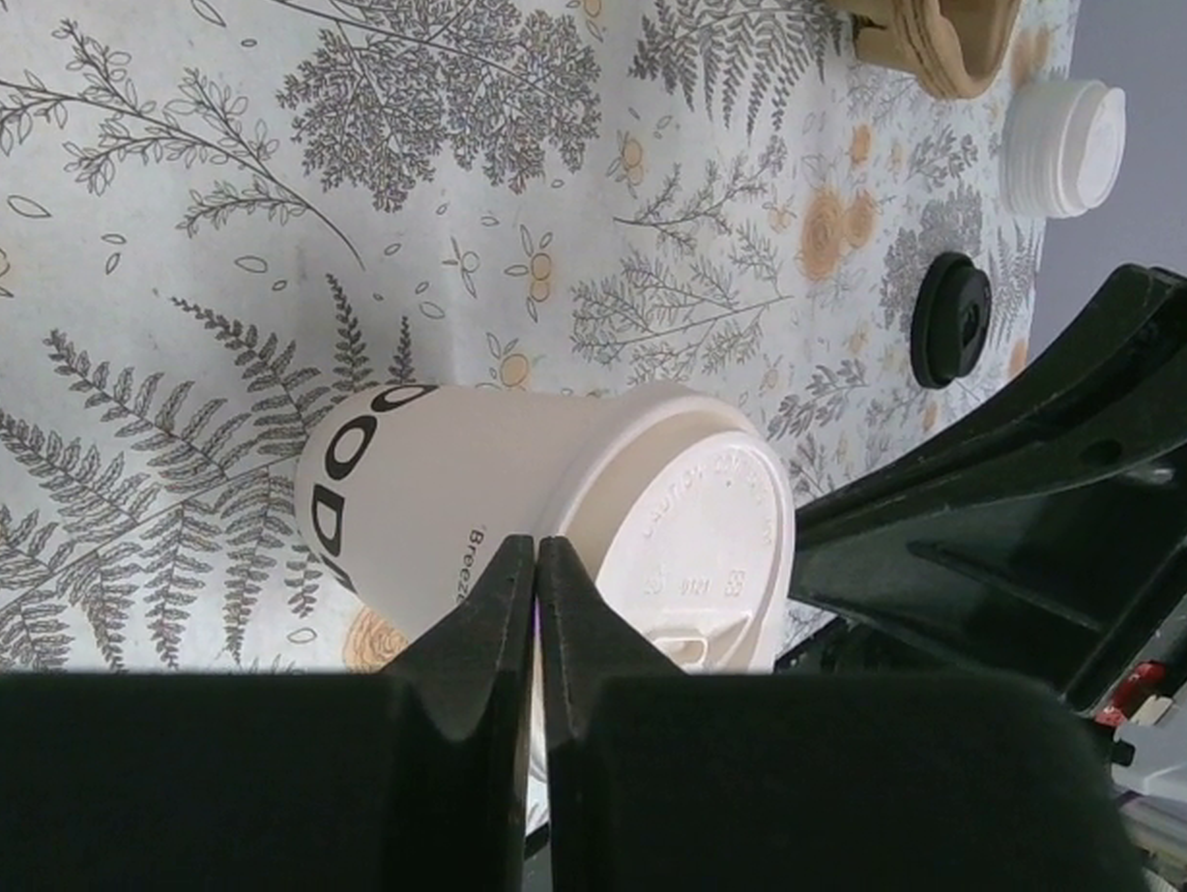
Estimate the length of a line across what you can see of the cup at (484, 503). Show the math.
True size ~ 13.3 cm
Edges: (297, 482), (792, 540)
Apparent size = sqrt((792 - 297)**2 + (540 - 482)**2) = 498 px
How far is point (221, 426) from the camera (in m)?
0.22
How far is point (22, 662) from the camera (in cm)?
19.5
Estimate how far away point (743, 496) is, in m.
0.18
